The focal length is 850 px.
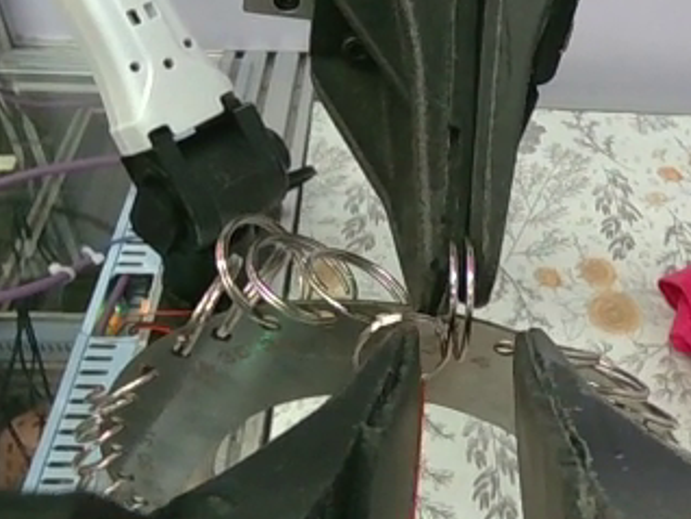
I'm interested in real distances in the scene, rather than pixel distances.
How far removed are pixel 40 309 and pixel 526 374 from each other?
54.3 centimetres

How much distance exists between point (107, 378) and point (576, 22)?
1.699ft

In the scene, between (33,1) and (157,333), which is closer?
(157,333)

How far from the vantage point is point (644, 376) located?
1.811ft

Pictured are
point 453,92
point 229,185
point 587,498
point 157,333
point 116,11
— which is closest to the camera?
point 587,498

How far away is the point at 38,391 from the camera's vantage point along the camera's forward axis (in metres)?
0.563

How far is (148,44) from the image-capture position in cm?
48.1

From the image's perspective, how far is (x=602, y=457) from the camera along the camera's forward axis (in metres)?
0.086

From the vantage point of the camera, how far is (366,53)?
0.191 m

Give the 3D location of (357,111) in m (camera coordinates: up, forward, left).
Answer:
(0.032, 0.185, -0.003)

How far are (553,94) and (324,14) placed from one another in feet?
2.261

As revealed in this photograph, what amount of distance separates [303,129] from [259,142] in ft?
0.761

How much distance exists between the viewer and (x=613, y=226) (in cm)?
65.3

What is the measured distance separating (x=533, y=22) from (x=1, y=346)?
1.708ft

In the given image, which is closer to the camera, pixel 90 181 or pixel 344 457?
pixel 344 457

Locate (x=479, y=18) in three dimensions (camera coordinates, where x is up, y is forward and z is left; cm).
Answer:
(4.2, 14.4, -2.3)

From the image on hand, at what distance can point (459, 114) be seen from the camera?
5.67 inches

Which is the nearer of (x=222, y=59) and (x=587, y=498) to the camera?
(x=587, y=498)

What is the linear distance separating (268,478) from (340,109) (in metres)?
0.117

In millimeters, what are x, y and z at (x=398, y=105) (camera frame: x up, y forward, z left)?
(32, 176, -11)

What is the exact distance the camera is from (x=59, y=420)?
21.43 inches

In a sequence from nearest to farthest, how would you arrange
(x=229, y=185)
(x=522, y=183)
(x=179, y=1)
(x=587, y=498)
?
(x=587, y=498) < (x=229, y=185) < (x=522, y=183) < (x=179, y=1)

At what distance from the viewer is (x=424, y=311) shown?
149 millimetres
